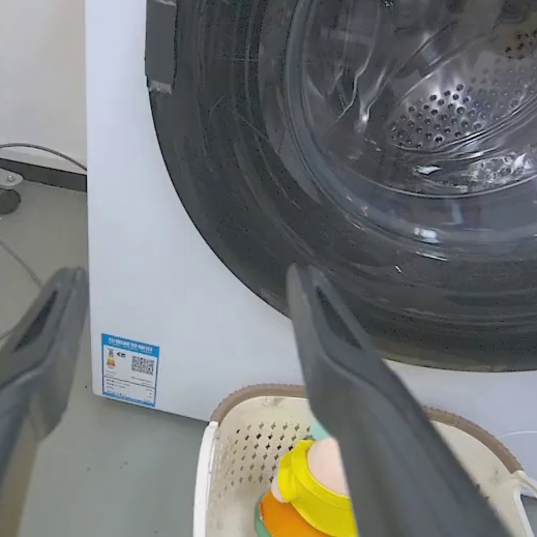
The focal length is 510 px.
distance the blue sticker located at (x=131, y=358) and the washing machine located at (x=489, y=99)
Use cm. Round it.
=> 44 cm
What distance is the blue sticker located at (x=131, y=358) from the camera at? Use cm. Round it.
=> 59 cm
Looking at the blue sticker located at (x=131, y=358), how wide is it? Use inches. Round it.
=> 3 in
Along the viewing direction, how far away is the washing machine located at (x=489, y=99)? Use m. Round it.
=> 0.40 m
